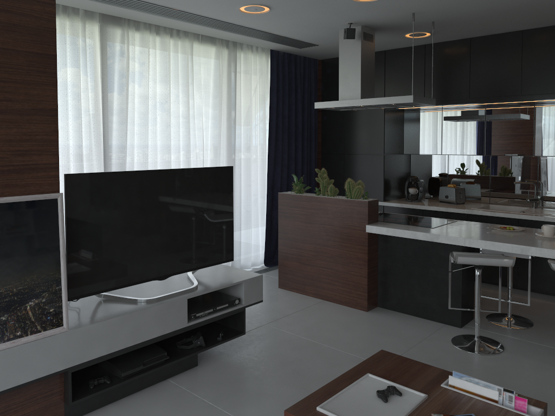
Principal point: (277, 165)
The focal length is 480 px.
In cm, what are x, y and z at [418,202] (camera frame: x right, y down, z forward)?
(166, 44, 566)

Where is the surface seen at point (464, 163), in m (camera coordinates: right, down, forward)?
(2.23, -0.02, 5.72)

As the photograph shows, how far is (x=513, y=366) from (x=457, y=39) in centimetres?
330

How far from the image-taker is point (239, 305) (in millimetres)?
3326

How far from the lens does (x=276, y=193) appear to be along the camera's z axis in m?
5.78

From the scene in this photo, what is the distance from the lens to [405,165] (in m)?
6.08

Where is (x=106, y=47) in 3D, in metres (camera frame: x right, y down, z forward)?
(-1.49, -1.02, 4.16)

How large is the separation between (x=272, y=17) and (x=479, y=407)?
3.27 m

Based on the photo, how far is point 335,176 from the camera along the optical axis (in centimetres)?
616

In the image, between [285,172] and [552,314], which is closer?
[552,314]

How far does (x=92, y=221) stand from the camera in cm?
272

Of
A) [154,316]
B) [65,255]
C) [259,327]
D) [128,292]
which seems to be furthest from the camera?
[259,327]

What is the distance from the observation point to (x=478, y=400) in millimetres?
2073

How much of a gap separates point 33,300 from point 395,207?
417 centimetres

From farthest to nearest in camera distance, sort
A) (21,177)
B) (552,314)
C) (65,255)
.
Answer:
(552,314)
(65,255)
(21,177)

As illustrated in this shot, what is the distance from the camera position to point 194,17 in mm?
4127

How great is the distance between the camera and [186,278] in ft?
11.1

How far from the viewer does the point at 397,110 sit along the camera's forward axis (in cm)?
588

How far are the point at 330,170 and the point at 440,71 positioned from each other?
185cm

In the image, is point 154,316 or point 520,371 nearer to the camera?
point 154,316

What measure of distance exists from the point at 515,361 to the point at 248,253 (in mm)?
3009

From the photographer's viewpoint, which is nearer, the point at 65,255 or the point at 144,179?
the point at 65,255

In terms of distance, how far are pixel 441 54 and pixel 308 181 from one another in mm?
2220
